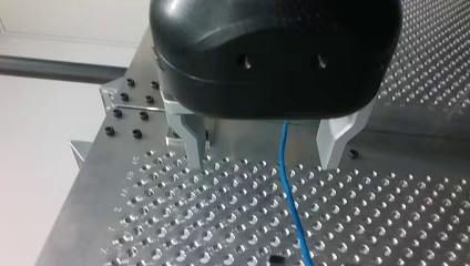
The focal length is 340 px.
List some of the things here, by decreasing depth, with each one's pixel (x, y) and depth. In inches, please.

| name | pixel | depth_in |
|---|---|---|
| metal bracket | [108, 92] | 17.8 |
| black screw | [353, 154] | 14.7 |
| metal bracket | [80, 149] | 14.6 |
| black screw | [109, 131] | 14.5 |
| black screw | [136, 133] | 14.4 |

